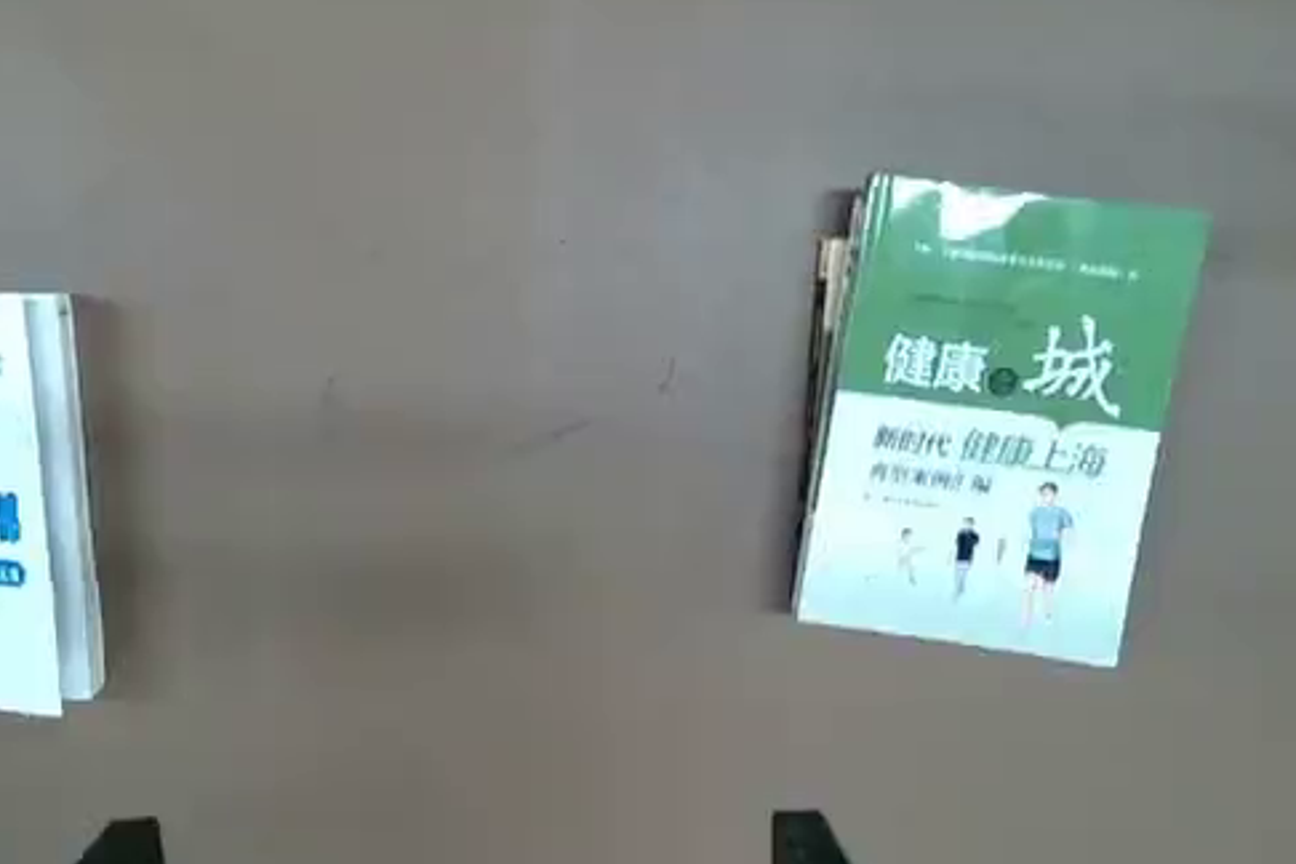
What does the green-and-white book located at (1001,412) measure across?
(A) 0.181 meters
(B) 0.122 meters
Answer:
A
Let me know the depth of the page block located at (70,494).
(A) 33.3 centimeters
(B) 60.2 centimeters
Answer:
B
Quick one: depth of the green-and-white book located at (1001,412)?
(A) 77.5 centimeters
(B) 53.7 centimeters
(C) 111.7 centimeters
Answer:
B
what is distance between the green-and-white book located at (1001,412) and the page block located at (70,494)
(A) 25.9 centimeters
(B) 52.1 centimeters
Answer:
B
